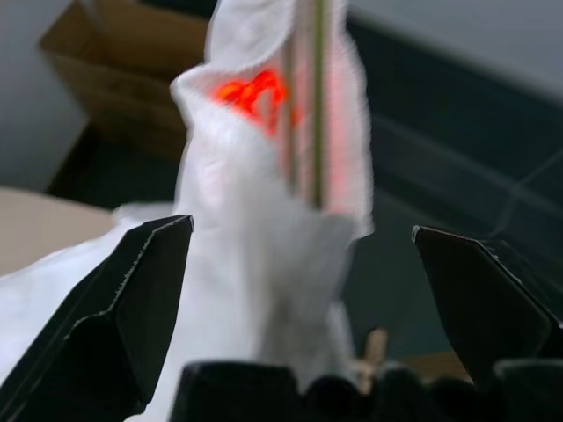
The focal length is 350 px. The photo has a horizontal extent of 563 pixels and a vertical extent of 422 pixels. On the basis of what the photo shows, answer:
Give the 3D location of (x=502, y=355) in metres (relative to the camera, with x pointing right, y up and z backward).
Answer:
(0.044, -0.029, -0.067)

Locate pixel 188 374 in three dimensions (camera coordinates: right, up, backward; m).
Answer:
(-0.013, -0.024, -0.051)

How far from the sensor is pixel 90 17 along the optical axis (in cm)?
95.6

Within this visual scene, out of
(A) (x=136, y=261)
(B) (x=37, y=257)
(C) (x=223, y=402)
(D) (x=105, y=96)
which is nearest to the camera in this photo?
(C) (x=223, y=402)

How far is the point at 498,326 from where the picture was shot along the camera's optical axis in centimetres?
6.9

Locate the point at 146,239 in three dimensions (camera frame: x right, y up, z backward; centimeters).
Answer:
(-2.8, -0.7, -7.5)

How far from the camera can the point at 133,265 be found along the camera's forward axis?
0.067m

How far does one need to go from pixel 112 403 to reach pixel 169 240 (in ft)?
0.116

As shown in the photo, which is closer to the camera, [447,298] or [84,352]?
[84,352]

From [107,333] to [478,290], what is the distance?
7.4 cm

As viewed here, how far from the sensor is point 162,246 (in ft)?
0.257

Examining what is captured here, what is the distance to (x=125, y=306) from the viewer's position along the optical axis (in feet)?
0.202

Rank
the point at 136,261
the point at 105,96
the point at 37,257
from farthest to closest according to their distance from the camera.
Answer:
the point at 105,96 > the point at 37,257 > the point at 136,261

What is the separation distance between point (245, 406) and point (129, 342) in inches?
1.02

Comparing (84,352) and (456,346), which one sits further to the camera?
(456,346)

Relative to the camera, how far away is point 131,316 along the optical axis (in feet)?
0.207

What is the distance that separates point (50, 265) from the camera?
0.932 ft

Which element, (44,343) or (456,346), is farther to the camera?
(456,346)

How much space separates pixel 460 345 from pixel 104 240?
0.281 m

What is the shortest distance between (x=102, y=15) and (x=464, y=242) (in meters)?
1.158

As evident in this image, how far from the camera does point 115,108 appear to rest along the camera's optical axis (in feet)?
3.160

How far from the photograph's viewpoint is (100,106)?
0.981 m

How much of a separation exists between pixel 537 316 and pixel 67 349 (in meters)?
0.080
